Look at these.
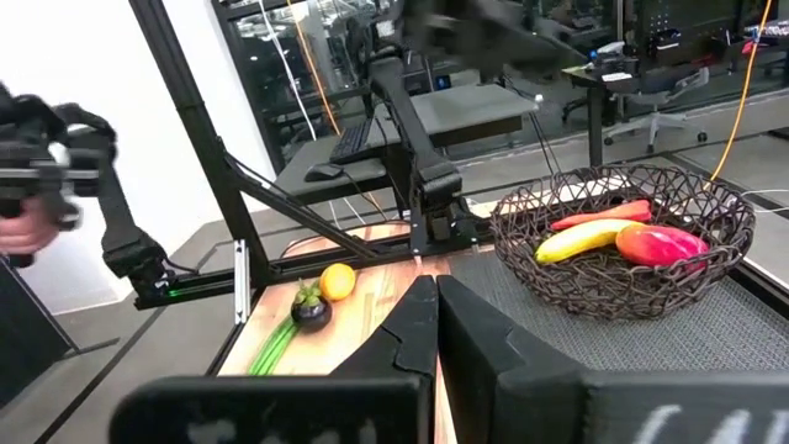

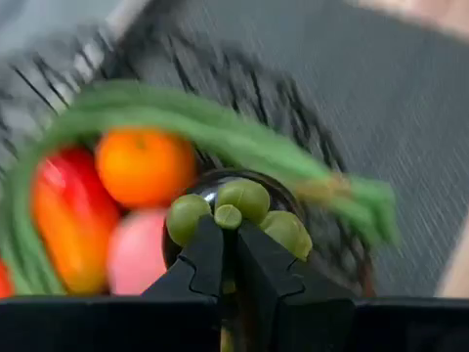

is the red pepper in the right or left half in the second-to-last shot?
Right.
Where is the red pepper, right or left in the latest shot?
Left.
